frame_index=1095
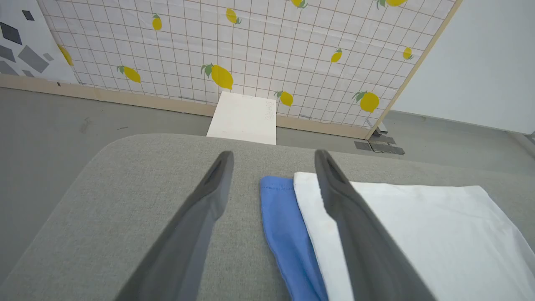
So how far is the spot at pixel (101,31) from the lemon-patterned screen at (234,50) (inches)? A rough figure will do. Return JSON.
{"value_in": 18}
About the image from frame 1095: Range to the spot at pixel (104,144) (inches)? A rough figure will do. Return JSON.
{"value_in": 30}
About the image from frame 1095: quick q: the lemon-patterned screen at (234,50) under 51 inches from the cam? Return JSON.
{"value": true}
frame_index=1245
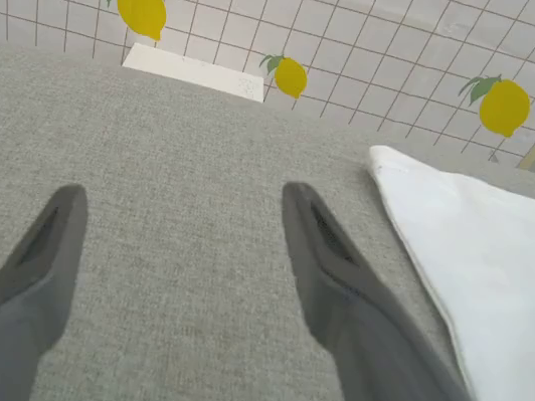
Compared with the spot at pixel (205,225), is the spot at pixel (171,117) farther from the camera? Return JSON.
{"value": true}
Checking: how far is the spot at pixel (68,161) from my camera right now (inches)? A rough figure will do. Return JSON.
{"value_in": 8}
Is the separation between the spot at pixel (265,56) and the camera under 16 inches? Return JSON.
{"value": false}
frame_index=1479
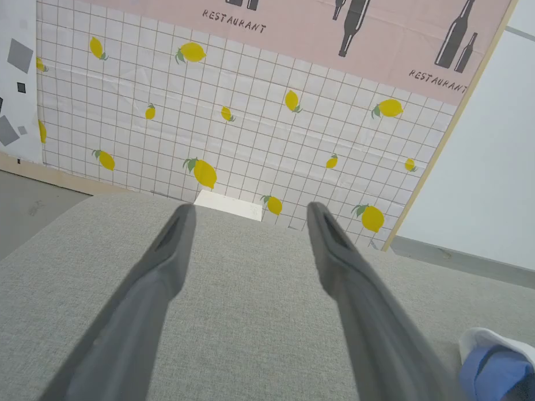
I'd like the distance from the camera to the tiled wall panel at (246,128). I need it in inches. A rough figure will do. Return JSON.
{"value_in": 35}
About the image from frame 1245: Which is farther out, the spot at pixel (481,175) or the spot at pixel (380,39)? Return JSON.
{"value": "spot at pixel (380,39)"}
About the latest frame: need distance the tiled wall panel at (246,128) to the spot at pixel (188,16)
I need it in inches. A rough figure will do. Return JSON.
{"value_in": 14}
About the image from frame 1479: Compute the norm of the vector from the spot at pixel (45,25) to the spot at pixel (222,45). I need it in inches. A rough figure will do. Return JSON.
{"value_in": 21}
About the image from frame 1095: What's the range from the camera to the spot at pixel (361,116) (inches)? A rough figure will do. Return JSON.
{"value_in": 35}
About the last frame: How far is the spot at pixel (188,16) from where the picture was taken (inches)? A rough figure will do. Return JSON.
{"value_in": 29}
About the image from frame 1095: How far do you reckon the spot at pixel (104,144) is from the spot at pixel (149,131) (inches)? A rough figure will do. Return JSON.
{"value_in": 6}
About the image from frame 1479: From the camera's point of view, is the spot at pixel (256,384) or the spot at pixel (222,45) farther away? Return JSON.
{"value": "spot at pixel (222,45)"}
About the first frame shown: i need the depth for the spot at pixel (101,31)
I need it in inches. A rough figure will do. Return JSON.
{"value_in": 26}
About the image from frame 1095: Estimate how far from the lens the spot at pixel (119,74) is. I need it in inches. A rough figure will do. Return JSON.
{"value_in": 31}
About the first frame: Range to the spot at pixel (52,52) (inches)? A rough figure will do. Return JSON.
{"value_in": 28}
